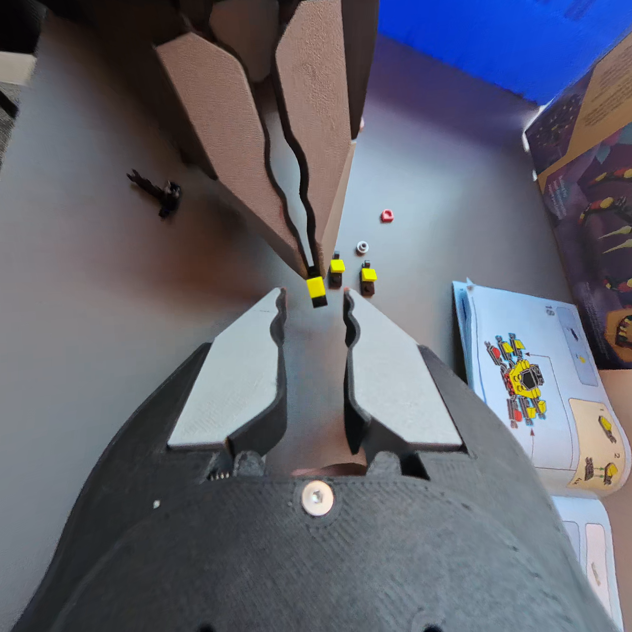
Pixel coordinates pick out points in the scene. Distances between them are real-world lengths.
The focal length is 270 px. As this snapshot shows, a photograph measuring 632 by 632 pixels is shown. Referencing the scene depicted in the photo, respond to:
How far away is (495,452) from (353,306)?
0.231 feet

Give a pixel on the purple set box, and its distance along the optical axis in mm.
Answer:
(588, 222), 185 mm

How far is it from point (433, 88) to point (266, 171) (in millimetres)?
206

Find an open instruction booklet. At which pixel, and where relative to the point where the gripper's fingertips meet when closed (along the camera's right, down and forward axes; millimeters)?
[530,386], offset (129, 56, 7)

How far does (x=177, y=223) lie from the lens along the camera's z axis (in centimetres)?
15.9

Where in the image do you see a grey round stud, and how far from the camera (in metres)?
[362, 247], 0.173 metres

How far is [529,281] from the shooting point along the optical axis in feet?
0.641

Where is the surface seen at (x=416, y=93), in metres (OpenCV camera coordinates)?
(0.081, -0.180, 0.214)

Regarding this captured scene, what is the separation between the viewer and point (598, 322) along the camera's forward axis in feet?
0.604

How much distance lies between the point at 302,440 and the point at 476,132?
0.269 meters

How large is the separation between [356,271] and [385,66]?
7.09 inches

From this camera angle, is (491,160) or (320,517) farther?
(491,160)

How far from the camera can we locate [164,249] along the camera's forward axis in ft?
0.508

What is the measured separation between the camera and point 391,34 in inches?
8.58

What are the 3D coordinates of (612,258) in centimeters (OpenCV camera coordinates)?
(19.4, -3.8, 17.4)

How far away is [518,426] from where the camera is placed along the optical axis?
0.485ft

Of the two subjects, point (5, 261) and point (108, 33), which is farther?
point (5, 261)

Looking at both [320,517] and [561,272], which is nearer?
[320,517]

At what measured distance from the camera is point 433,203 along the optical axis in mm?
195

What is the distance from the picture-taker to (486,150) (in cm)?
21.5
